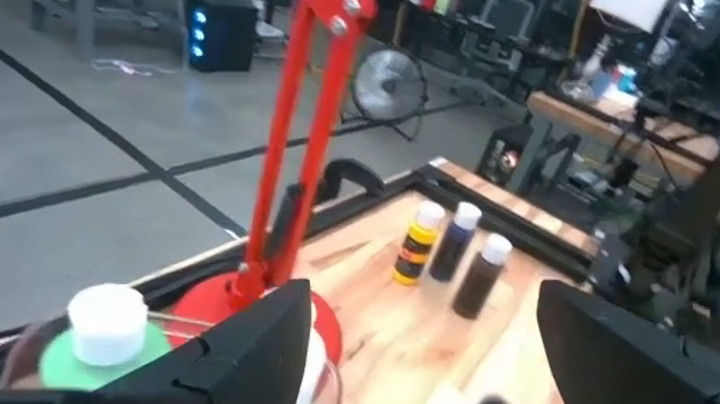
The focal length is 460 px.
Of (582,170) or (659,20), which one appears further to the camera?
(582,170)

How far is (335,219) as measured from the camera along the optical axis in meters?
0.616

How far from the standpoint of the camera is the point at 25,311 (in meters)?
1.402

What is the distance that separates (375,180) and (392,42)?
4746 millimetres

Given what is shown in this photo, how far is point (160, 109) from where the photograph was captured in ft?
9.271

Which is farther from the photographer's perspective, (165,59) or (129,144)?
(165,59)

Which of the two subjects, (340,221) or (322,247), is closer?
(322,247)

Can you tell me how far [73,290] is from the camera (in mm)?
1513

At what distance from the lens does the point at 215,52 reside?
11.616 feet

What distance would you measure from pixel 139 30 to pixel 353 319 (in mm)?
4105

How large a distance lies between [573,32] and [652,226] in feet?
14.362

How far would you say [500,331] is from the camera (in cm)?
51.3

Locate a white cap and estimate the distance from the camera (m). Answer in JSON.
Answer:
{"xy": [106, 340], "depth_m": 0.191}

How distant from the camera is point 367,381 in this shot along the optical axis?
0.406 m

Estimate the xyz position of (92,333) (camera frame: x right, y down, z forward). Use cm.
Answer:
(-10.6, 5.2, 18.8)

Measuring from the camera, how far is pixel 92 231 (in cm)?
176.3

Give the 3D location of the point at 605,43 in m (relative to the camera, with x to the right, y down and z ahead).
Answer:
(1.065, -0.689, 1.945)

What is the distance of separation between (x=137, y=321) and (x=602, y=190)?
3.122 meters
